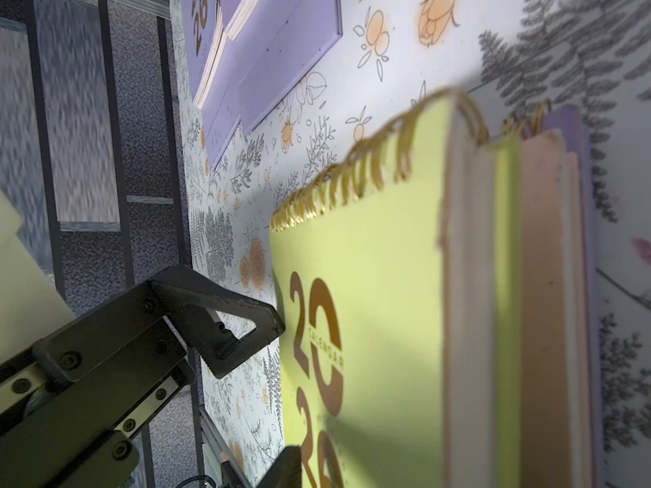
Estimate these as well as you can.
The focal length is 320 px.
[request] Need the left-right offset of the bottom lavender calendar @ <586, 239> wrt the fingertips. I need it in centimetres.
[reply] 5.5 cm right
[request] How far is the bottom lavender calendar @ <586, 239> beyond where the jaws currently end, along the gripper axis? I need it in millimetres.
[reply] 16 mm
